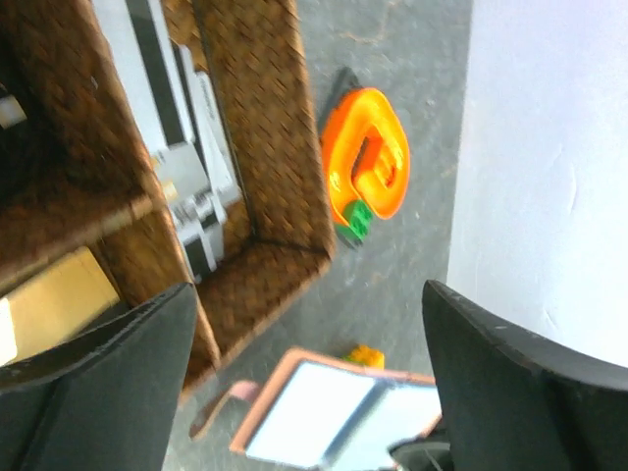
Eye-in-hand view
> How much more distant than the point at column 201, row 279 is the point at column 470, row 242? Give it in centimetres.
43.8 centimetres farther.
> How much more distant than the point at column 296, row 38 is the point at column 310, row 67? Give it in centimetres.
12.8 centimetres farther.
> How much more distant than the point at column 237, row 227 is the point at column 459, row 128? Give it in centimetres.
35.3 centimetres farther.
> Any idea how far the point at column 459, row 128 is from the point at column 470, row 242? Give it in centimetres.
I get 19.3 centimetres.
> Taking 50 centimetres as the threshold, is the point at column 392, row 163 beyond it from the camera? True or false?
false
